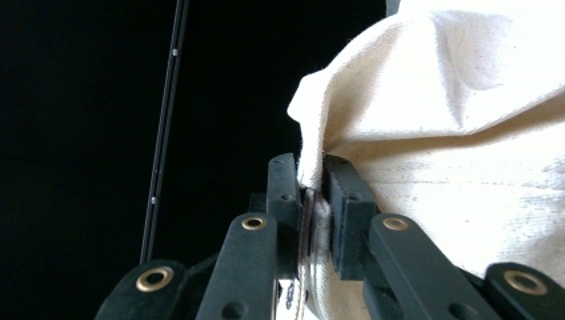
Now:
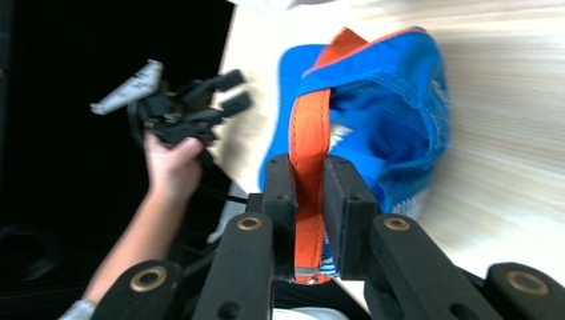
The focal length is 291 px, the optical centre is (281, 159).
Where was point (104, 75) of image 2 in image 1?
[223, 190]
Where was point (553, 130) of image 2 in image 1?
out of view
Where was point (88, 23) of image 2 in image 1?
[213, 151]
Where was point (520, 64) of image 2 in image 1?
out of view
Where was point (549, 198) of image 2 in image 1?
out of view
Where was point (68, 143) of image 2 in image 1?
[194, 250]
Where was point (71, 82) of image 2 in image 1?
[199, 199]
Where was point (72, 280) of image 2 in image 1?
out of view
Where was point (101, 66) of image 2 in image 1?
[221, 183]
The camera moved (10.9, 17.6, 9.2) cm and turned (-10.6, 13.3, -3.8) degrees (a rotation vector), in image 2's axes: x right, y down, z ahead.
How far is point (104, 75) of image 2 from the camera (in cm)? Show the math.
Same point in image 1: (223, 190)
Lens distortion: small
Corrected for the turn = (223, 190) rotated by (10.6, -13.3, 3.8) degrees = (148, 130)
Disparity in y = 130 - 75 = 55 px
Pixels from centre = 130 - 159 = -29 px
Depth = (focal length * move down - pixels from centre * move ahead) / disparity = (291 * 17.6 - (-29) * 9.2) / 55 = (5121.6 - (-266.8)) / 55 = 5388.4 / 55 = 98.0 cm
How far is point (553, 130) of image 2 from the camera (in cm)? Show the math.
Same point in image 1: out of view, so can't triangulate
Estimated depth ~ 15.0 cm
